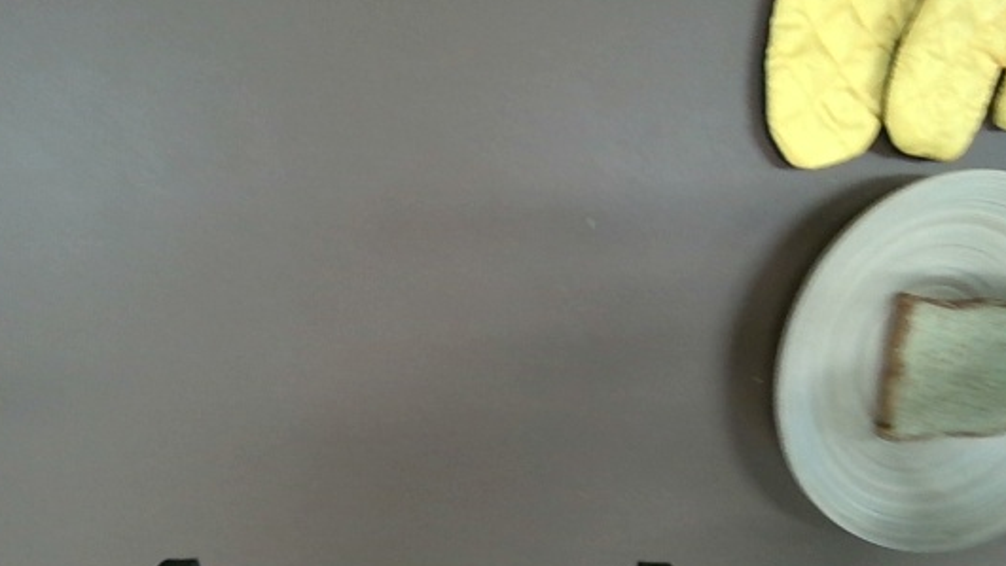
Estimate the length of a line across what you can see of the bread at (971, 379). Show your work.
Actual span ~ 11.0 cm
Opposite edges: (967, 437), (977, 299)
Span in pixels = sqrt((977 - 967)**2 + (437 - 299)**2) = 138 px
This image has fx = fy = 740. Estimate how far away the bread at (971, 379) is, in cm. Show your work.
Depth = focal length * actual span / span in pixels = 740 * 11.0 / 138 = 59.0 cm
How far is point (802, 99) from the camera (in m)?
0.519
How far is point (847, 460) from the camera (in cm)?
56.9
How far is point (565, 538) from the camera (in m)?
0.567
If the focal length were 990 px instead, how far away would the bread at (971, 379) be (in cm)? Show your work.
Depth = focal length * actual span / span in pixels = 990 * 11.0 / 138 = 78.9 cm
